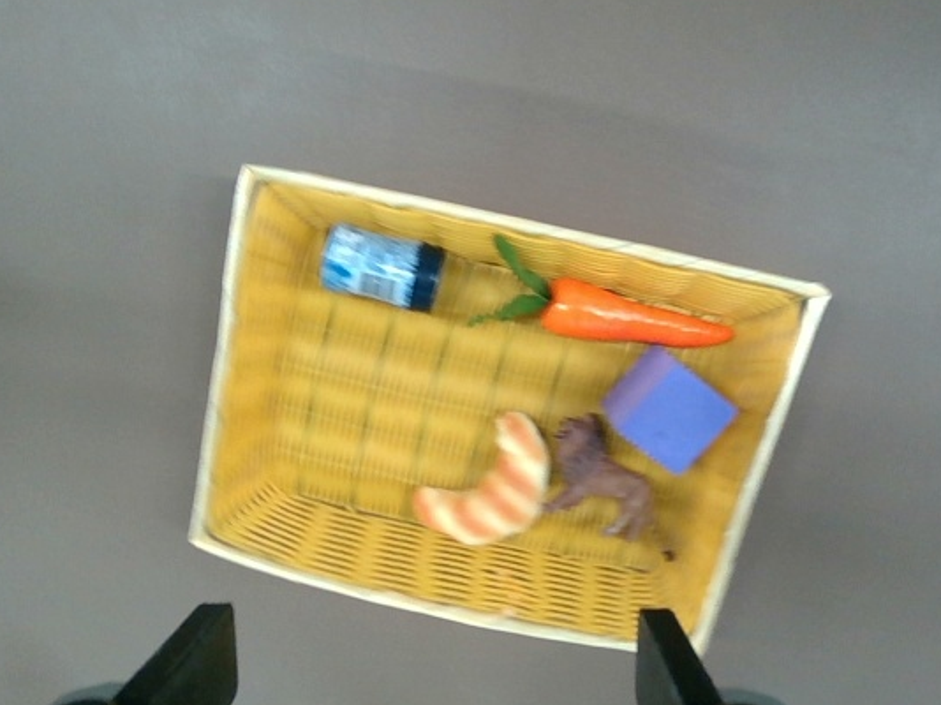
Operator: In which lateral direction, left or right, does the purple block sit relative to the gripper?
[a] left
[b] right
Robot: [b]
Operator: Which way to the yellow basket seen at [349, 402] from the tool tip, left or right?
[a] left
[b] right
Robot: [a]
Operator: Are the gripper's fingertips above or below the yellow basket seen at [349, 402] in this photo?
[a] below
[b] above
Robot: [a]
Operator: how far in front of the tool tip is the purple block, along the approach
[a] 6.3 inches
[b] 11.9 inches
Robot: [b]
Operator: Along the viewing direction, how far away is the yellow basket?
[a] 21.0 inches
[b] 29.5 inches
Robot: [a]
